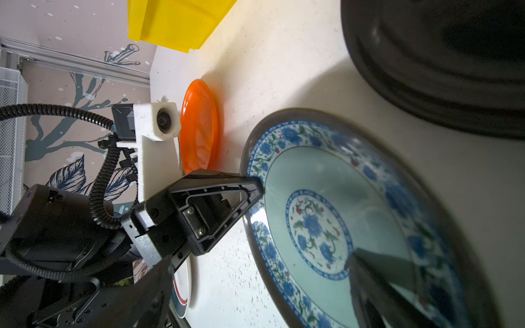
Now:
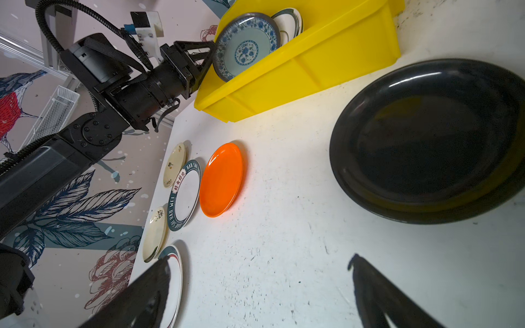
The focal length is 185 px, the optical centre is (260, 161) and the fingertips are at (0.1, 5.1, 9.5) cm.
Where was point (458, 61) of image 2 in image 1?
out of view
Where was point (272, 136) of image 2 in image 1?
[245, 46]
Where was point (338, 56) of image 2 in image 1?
out of view
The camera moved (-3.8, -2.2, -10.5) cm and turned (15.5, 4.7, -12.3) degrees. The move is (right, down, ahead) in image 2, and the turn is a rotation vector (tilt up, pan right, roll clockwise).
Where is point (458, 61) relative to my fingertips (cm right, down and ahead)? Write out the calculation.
Same point in image 1: out of view, so can't triangulate
Estimated depth ≈ 16.4 cm
Right of the camera ≈ 17.7 cm
Down from the camera ≈ -8.4 cm
Offset = (right, down, depth) - fingertips = (17.7, -8.4, 16.4) - (0.1, 5.1, 9.5) = (17.6, -13.5, 6.9) cm
Between the fingers? no
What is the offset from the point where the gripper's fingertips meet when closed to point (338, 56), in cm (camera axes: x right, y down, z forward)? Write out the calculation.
Same point in image 1: out of view, so can't triangulate
Estimated depth ≈ 22.2 cm
Right of the camera ≈ 9.3 cm
Down from the camera ≈ -11.8 cm
Offset = (right, down, depth) - fingertips = (9.3, -11.8, 22.2) - (0.1, 5.1, 9.5) = (9.2, -16.9, 12.7) cm
Between the fingers? no
